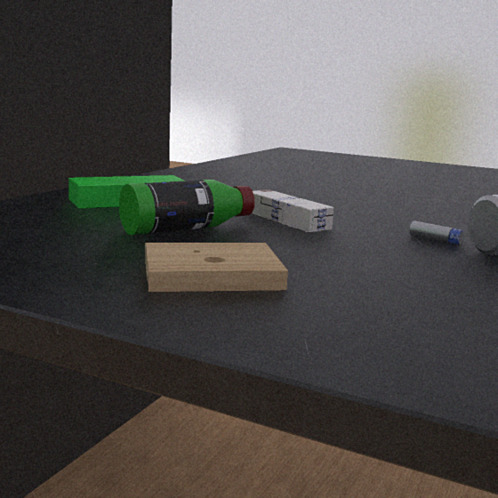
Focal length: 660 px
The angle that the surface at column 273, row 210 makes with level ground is 90 deg.
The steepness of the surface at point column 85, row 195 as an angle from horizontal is 90 deg.
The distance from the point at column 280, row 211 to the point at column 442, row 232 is 159 millimetres.
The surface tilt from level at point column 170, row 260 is 0 deg.
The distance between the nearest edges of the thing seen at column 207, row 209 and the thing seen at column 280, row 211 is 30 millimetres.
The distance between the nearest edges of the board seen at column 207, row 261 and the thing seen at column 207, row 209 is 65 millimetres.
